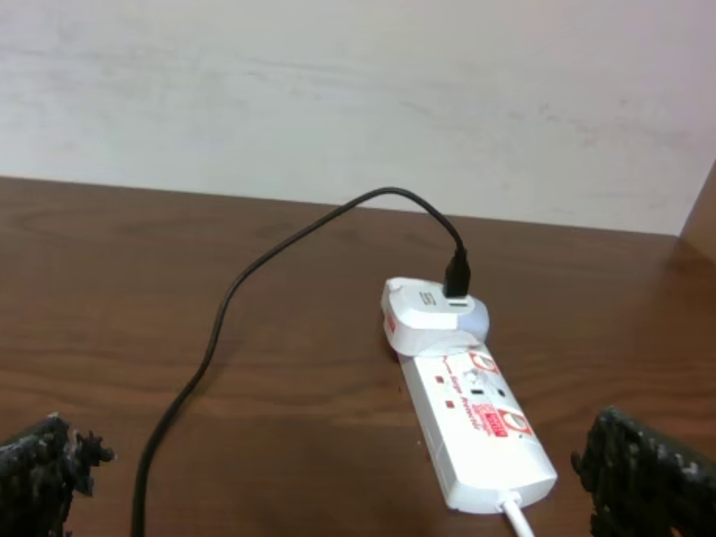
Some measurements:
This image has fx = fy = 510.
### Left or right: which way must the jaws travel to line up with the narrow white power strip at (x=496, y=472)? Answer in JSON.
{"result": "right"}

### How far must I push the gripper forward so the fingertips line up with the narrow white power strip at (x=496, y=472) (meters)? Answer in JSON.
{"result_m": 0.137}

